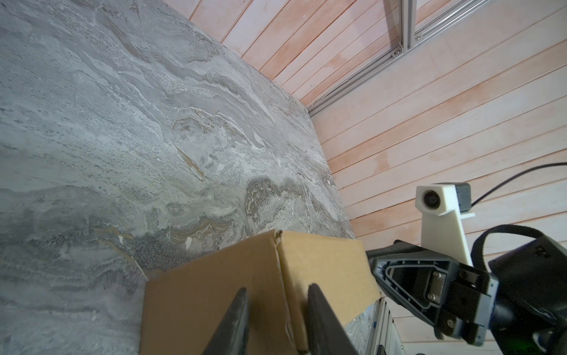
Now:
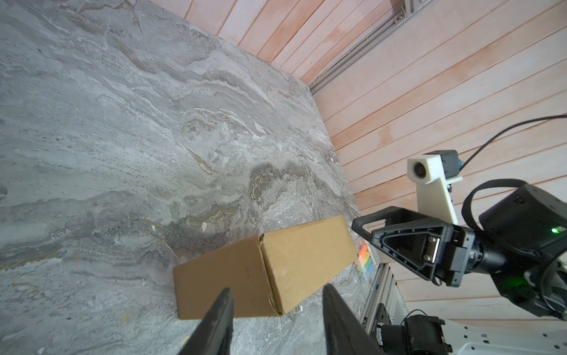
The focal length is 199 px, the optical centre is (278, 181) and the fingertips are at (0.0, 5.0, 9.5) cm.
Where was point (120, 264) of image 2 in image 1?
[63, 288]
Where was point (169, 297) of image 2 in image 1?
[129, 339]
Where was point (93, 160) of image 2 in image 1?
[49, 143]
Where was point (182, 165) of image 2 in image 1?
[169, 166]
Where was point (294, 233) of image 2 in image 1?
[316, 242]
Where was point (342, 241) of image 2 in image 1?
[364, 271]
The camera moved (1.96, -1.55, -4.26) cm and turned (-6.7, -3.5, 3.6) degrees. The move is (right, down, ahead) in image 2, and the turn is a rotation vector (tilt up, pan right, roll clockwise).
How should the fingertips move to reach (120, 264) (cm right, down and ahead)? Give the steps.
Match in image 1: (63, 288)
Lens distortion: small, but non-square pixels can throw off triangulation
Depth by eye ≈ 19.5 cm
Right of the camera ≈ -15.5 cm
Down from the camera ≈ 7.6 cm
From the fingertips = (right, down, depth) - fingertips = (-15.5, 7.6, 19.5) - (0.0, 5.0, 9.5) = (-15.5, 2.6, 10.0) cm
Would closing now pinch that exact spot? no
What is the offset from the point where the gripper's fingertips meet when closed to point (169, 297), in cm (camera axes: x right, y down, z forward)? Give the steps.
Match in image 1: (129, 339)
Lens distortion: small
Without the rotation = (129, 339) rotated by (6.7, 3.5, -3.6) degrees = (166, 306)
Disparity in y = 306 - 297 = 9 px, too small to triangulate
Depth by eye ≈ 21.4 cm
Right of the camera ≈ -11.8 cm
Down from the camera ≈ 11.7 cm
From the fingertips = (right, down, depth) - fingertips = (-11.8, 11.7, 21.4) - (0.0, 5.0, 9.5) = (-11.8, 6.7, 11.9) cm
Would closing now pinch that exact spot? no
